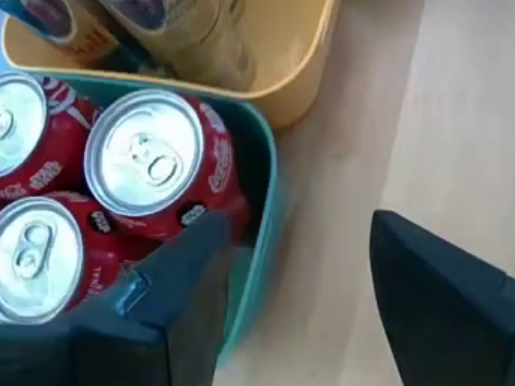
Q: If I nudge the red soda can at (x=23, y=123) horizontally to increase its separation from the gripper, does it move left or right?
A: Left
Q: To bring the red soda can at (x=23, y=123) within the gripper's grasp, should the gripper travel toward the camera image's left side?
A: Yes
